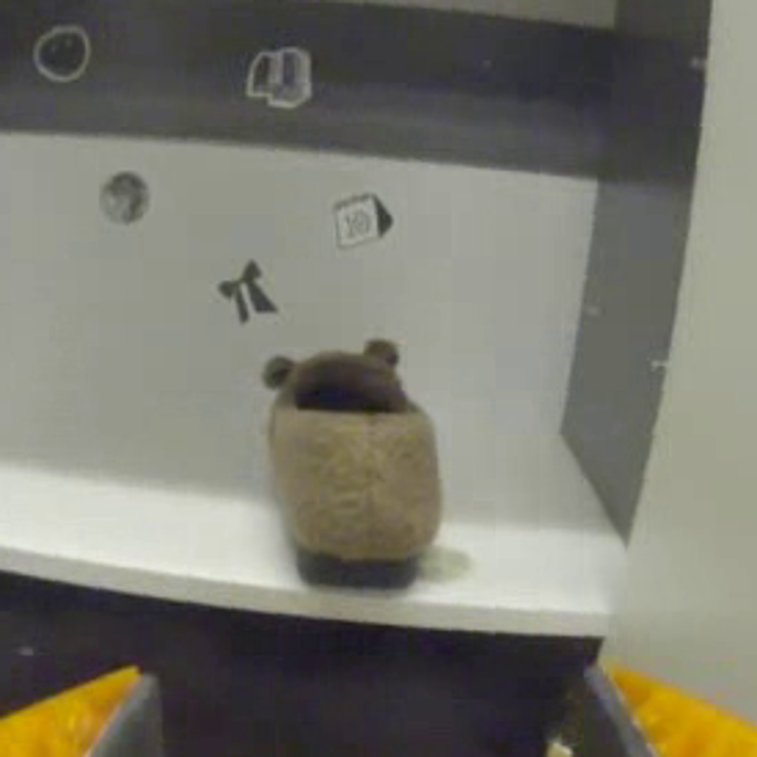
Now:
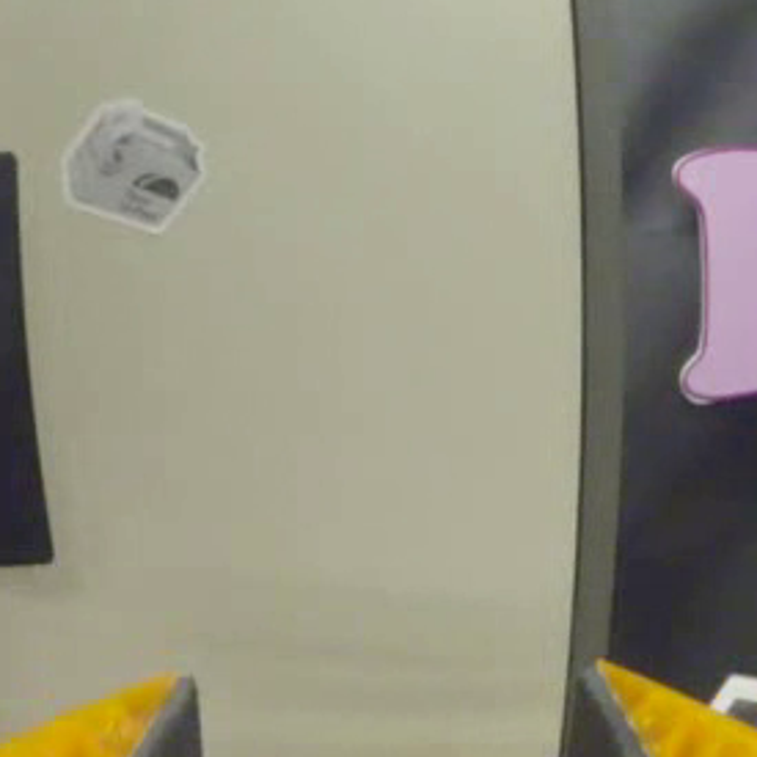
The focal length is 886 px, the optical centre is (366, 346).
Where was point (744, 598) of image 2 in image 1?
out of view
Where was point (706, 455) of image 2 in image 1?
hidden
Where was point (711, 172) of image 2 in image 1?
out of view
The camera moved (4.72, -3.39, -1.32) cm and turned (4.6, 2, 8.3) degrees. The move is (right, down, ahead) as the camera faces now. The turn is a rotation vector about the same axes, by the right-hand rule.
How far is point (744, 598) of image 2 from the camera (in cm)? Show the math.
In image 1: out of view, so can't triangulate
Depth by eye ≈ 112.9 cm
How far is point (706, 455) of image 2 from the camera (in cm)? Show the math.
In image 1: hidden, so can't triangulate
Depth by eye ≈ 109.6 cm
